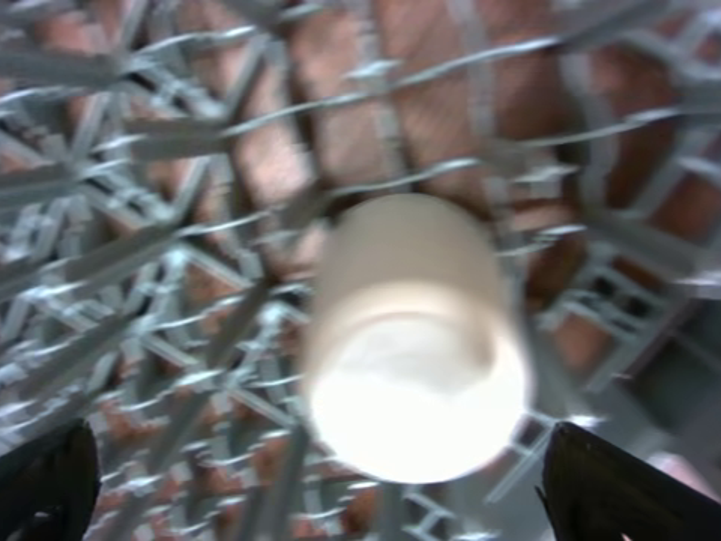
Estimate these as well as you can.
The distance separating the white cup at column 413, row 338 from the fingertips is 5.4 centimetres.
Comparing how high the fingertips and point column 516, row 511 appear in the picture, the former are higher.
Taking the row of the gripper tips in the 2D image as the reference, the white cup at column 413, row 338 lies above it.
